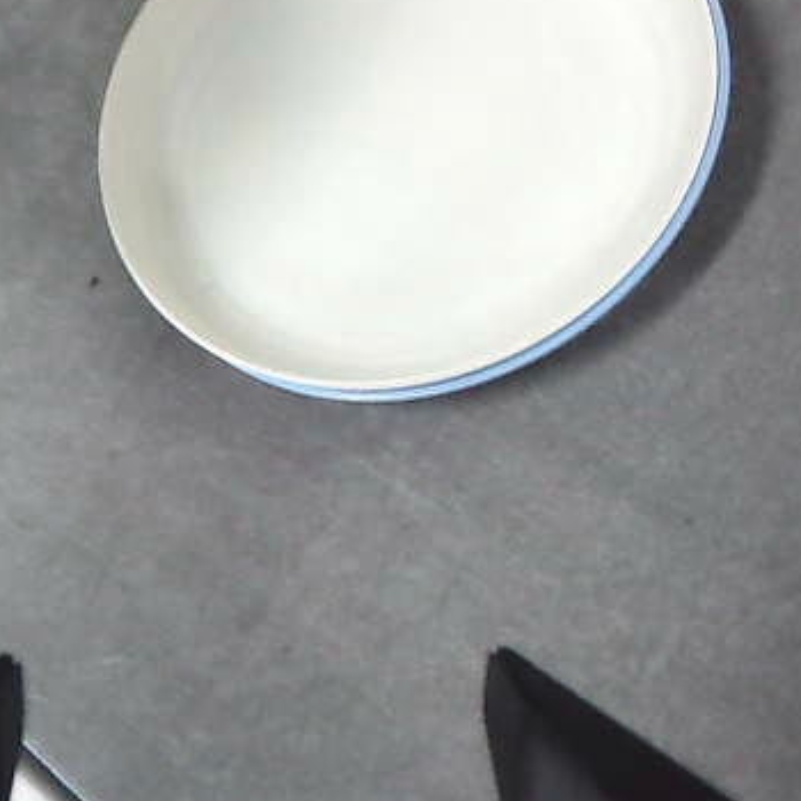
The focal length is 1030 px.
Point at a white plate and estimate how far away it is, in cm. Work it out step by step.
Location: (413, 122)
Edges: (99, 147), (719, 147)
Size in pixels = 719 - 99 = 620 px
Real size ~ 20.7 cm
Distance from the camera = focal length * real size / size in pixels = 1030 * 20.7 / 620 = 34.4 cm
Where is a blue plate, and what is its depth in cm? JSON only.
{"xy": [461, 145], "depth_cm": 35.5}
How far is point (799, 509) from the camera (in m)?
0.28
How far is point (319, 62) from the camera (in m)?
0.39
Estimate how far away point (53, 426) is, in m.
0.39
